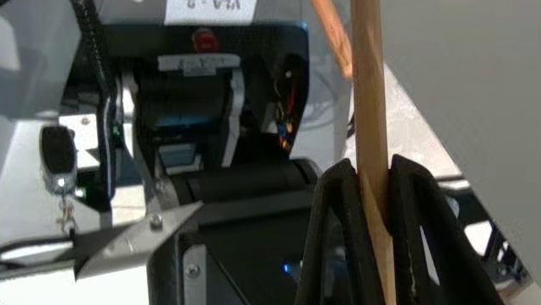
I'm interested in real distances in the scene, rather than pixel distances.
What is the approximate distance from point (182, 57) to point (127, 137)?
17.1 cm

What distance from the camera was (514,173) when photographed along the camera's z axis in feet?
0.578

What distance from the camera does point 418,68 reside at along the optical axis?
21.7 centimetres

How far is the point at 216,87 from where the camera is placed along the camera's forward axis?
77.8 centimetres

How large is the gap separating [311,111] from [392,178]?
687mm

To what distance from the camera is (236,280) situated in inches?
16.00

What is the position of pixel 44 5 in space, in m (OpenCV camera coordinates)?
(-0.220, -0.142, 0.581)

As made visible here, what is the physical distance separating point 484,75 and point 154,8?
48.6 cm

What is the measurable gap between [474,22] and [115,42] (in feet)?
1.653

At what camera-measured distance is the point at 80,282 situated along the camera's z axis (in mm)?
412

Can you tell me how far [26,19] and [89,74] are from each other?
0.105 metres

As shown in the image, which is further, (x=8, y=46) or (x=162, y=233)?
(x=8, y=46)

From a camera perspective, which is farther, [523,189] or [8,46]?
[8,46]

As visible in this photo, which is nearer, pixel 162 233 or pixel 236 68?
pixel 162 233

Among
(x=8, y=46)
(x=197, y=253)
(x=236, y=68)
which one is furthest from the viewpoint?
(x=236, y=68)

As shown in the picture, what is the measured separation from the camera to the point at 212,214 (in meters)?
0.483

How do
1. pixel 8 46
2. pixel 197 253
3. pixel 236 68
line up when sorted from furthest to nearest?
pixel 236 68 > pixel 8 46 > pixel 197 253

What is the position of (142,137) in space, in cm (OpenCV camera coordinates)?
(-17.7, -1.9, 79.9)

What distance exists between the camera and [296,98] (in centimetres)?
81.6

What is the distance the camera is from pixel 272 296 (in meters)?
0.392

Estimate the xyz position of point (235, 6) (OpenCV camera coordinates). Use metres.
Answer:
(-0.038, -0.163, 0.644)

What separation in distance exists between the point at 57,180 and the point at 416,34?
352mm

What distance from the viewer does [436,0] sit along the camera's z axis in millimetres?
214
